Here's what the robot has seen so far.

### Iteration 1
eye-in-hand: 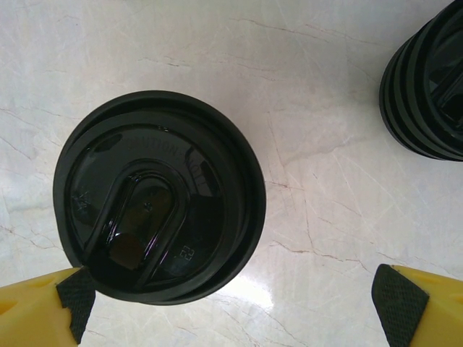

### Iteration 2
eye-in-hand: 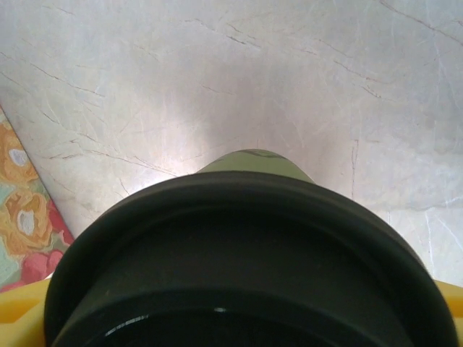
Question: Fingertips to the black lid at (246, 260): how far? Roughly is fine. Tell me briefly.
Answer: Looks like 5 centimeters.

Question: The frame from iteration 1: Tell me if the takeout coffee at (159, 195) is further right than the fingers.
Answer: no

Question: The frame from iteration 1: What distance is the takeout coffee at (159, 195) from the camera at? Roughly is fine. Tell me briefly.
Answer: Estimated at 10 centimeters.

